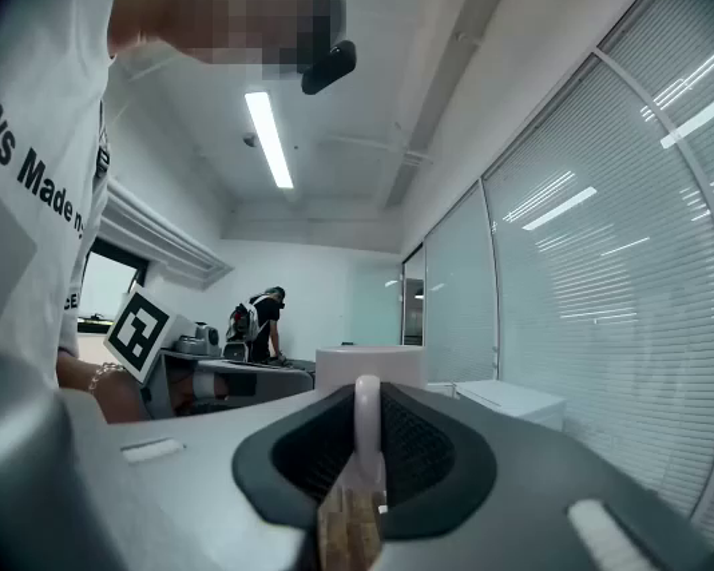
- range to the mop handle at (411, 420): Can't see any mop handle
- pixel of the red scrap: No red scrap visible
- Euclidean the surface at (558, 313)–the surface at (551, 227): 43 cm
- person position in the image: (264, 324)
